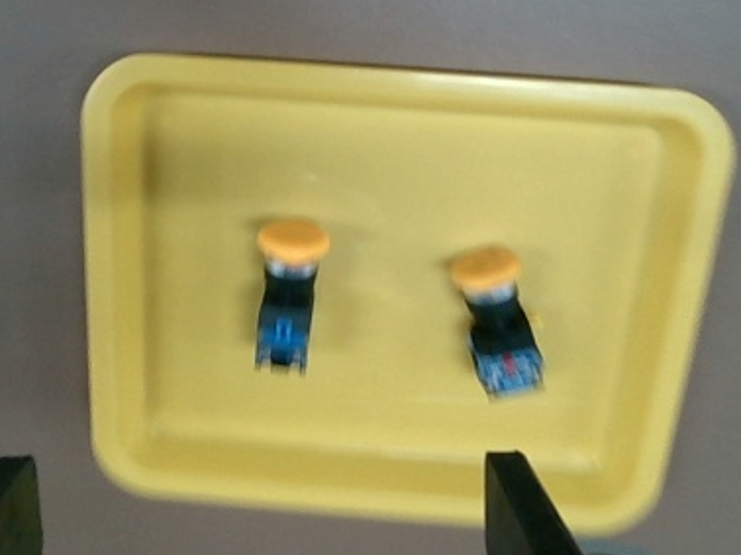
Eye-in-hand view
Query: Keeping the yellow tray at pixel (602, 181) where it is, which way must the yellow button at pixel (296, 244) be moved to reach it, right or left?
a: left
b: right
Result: b
Query: is the yellow tray at pixel (602, 181) more than 9 inches across
a: No
b: Yes
Result: b
